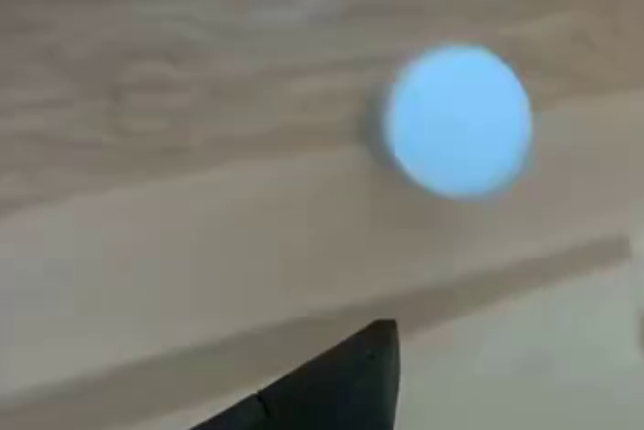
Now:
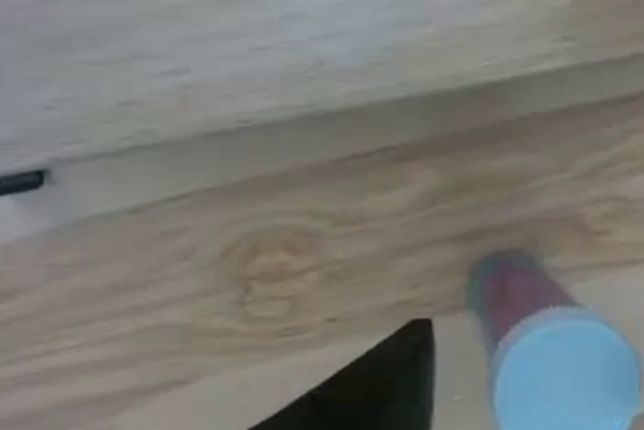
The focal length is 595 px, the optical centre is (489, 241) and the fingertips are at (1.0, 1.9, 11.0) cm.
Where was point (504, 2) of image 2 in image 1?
out of view
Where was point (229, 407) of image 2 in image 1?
[100, 230]
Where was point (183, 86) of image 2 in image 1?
out of view
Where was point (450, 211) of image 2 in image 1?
[344, 35]
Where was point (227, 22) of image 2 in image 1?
out of view
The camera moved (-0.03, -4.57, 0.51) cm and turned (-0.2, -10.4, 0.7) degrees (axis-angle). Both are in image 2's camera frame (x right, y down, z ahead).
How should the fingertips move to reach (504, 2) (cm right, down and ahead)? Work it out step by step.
Same point in image 1: out of view, so can't triangulate
Depth: about 10.2 cm
Right of the camera = (x - centre x) * depth / focal length = (504 - 489) * 10.2 / 595 = 0.3 cm
Down from the camera = (y - centre y) * depth / focal length = (2 - 241) * 10.2 / 595 = -4.1 cm
From the fingertips = (right, down, depth) - fingertips = (0.3, -4.1, 10.2) - (1.0, 1.9, 11.0) = (-0.7, -6.0, -0.8) cm
If I closed now, would that point be between the fingertips? no
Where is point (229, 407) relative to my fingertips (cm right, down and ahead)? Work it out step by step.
Same point in image 1: (100, 230)
Lens distortion: small
Corrected for the turn = (100, 230) rotated by (0.2, 10.4, -0.7) degrees = (239, 233)
Parallax in y = 233 - 407 = -174 px
Pixels from centre = 233 - 241 = -8 px
Depth = (focal length * move down - pixels from centre * move ahead) / parallax = (595 * (-4.57) - (-8) * 0.51) / (-174) = (-2719.15 - (-4.08)) / (-174) = -2715.07 / (-174) = 15.6 cm
Right of the camera = (x - centre x) * depth / focal length = (229 - 489) * 15.6 / 595 = -6.8 cm
Down from the camera = (y - centre y) * depth / focal length = (407 - 241) * 15.6 / 595 = 4.4 cm
From the fingertips = (right, down, depth) - fingertips = (-6.8, 4.4, 15.6) - (1.0, 1.9, 11.0) = (-7.8, 2.5, 4.6) cm
If I closed now, would that point be between the fingertips? no
